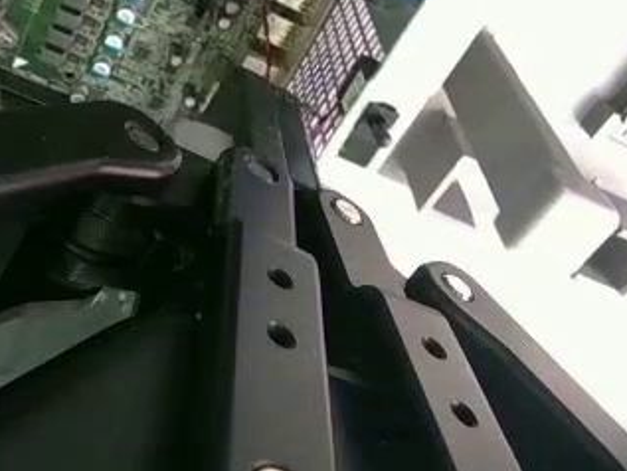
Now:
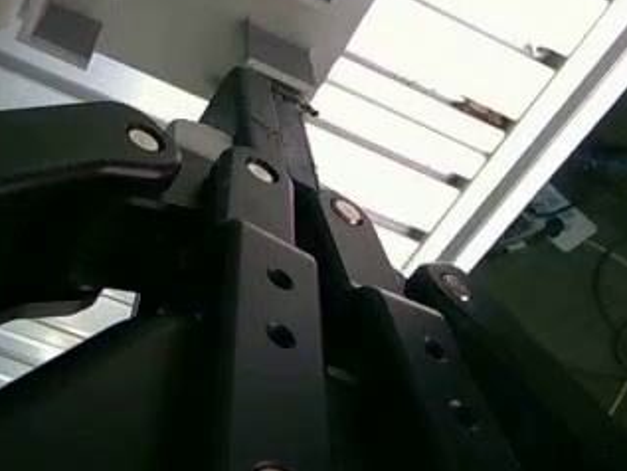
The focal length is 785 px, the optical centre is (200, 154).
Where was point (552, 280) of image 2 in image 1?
out of view
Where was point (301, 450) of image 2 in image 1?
on the gripper
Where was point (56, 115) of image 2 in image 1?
on the gripper
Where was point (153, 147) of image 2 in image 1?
on the gripper
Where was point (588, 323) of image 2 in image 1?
out of view
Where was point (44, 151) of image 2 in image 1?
on the gripper
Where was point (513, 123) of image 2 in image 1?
out of view
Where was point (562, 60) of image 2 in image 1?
out of view
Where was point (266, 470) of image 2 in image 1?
on the gripper
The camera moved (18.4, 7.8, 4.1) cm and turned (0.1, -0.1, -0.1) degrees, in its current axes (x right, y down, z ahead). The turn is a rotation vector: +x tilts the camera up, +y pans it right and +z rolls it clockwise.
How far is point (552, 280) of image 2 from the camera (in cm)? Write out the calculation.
In image 1: out of view, so can't triangulate
Depth by eye ~ 148.2 cm
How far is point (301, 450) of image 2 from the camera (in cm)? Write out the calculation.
In image 1: it moves with the camera, so can't triangulate
Depth by eye ~ 6.9 cm
